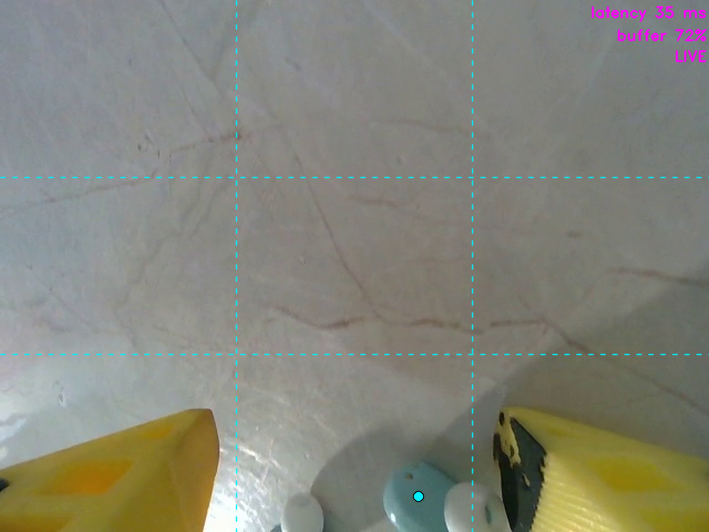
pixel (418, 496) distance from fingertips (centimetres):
2.3
